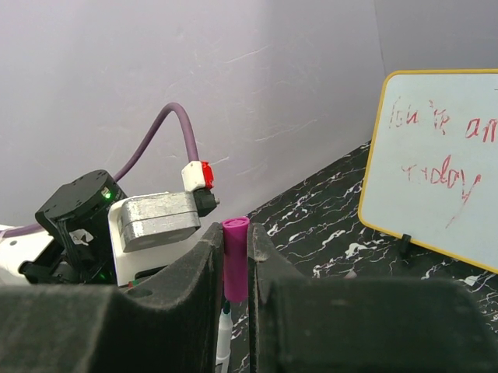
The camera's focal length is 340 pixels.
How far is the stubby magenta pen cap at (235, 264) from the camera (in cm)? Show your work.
Real size ≈ 3.9 cm
Edges: (235, 217), (235, 301)
Size in pixels = 301 - 217 = 84 px
Depth = focal length × real size / size in pixels = 340 × 3.9 / 84 = 15.8 cm
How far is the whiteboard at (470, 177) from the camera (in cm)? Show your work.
Real size ≈ 28.4 cm
Edges: (470, 70), (470, 263)
Size in pixels = 263 - 70 = 193 px
Depth = focal length × real size / size in pixels = 340 × 28.4 / 193 = 50.0 cm
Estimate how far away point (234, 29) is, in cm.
66.0
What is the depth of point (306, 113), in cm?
80.3
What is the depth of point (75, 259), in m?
0.27
